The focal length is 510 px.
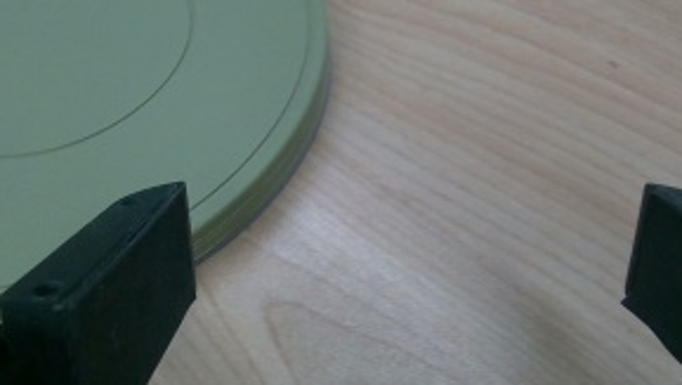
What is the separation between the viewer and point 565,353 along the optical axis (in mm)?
117

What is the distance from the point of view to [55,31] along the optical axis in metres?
0.153

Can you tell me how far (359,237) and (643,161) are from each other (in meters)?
0.083

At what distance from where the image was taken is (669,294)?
0.081 m

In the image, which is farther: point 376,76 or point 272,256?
point 376,76

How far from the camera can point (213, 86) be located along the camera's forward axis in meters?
0.142

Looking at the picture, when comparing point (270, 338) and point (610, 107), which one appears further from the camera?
point (610, 107)

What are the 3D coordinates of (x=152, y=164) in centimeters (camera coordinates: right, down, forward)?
(-4.7, -0.7, 13.1)

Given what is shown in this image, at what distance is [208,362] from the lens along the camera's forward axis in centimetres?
11.9

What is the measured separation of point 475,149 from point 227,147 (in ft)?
0.225

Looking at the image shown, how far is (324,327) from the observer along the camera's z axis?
122 millimetres

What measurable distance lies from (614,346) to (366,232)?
64mm

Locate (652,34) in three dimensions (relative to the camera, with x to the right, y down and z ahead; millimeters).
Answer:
(105, -53, 164)

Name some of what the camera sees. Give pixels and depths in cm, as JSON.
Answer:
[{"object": "disc", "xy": [55, 88], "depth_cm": 14.3}]

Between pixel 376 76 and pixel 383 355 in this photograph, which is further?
pixel 376 76

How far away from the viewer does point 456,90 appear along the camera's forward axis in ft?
0.509

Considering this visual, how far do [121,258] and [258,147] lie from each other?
6.6 centimetres

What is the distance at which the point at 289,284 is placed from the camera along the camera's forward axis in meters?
0.127
